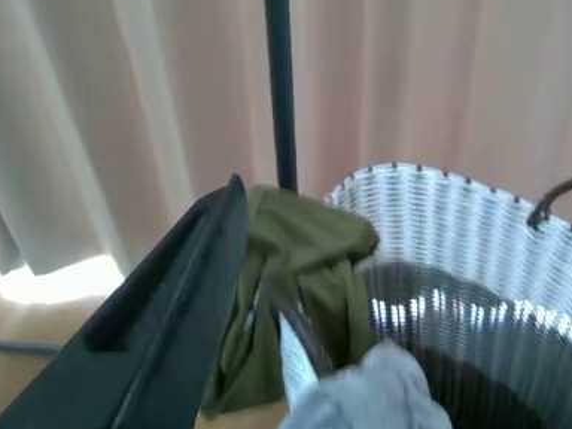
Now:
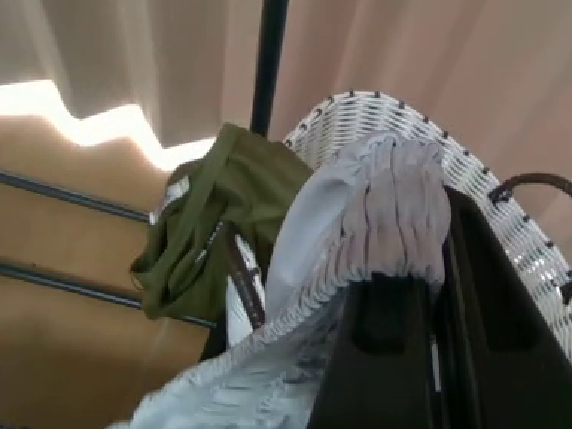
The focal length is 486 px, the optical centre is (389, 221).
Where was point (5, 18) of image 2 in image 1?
[72, 214]
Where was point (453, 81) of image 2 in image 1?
[471, 157]
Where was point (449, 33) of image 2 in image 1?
[453, 114]
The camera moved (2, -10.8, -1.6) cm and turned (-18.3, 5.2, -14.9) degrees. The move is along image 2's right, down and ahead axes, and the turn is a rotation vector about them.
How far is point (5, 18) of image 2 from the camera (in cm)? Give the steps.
Same point in image 1: (72, 214)
Lens distortion: too large to triangulate
Depth ≈ 77.1 cm
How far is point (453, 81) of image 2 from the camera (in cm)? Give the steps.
Same point in image 1: (471, 157)
Lens distortion: small
Without the rotation = (471, 157) rotated by (18.3, -5.2, 14.9) degrees = (468, 10)
Shift in y = 10 - 81 = -71 px
Pixels from centre = 10 - 221 = -211 px
Depth = (focal length * move down - pixels from centre * move ahead) / shift = (486 * (-10.8) - (-211) * (-1.6)) / (-71) = (-5248.8 - 337.6) / (-71) = -5586.4 / (-71) = 78.7 cm
